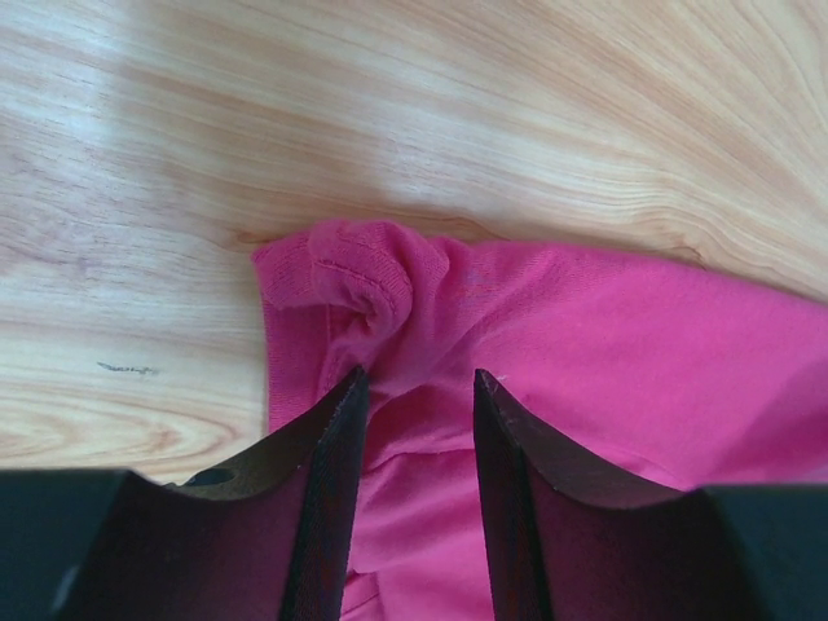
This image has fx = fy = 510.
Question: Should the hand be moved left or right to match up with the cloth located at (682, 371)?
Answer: right

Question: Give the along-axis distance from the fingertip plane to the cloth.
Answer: around 0.035m

